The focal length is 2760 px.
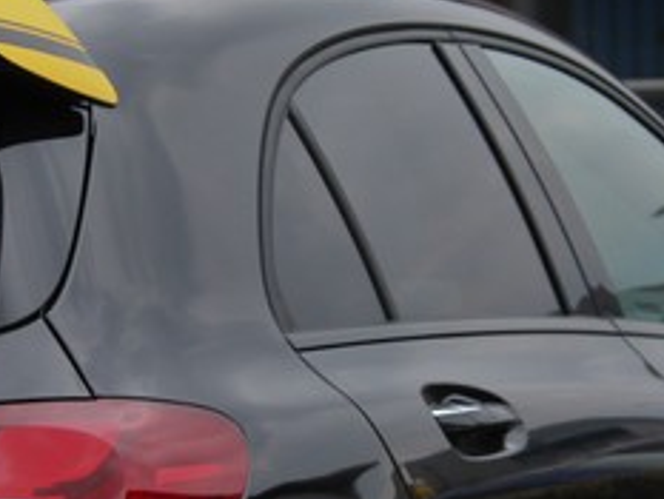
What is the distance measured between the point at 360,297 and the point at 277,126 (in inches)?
9.6

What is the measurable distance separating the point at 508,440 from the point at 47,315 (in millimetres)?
869

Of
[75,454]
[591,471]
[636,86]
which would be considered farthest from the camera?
[636,86]

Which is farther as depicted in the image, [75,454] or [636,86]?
[636,86]

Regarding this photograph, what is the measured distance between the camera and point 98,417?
2796 mm

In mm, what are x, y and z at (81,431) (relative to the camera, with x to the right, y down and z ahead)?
(-253, 184, 2776)

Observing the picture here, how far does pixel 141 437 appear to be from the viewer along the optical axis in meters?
2.81

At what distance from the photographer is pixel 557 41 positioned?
14.3ft

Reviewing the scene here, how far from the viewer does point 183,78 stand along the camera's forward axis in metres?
3.17

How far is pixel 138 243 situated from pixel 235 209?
0.20 m

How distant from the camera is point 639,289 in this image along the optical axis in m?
4.30

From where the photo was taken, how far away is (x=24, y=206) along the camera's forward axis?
2882 millimetres

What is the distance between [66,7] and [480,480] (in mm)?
775

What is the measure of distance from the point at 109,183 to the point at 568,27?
47.3 feet

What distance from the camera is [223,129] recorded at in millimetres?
3185

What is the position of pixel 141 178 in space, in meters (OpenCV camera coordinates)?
(-0.21, -0.08, 3.00)

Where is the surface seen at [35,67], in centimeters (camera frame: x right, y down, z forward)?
(-31, -19, 285)

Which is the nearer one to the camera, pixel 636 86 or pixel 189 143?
pixel 189 143

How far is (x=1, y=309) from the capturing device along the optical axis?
112 inches

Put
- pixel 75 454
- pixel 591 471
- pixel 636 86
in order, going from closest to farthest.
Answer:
pixel 75 454 < pixel 591 471 < pixel 636 86

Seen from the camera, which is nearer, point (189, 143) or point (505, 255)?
point (189, 143)

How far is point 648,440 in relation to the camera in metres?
3.91

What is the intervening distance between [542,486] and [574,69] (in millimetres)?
996
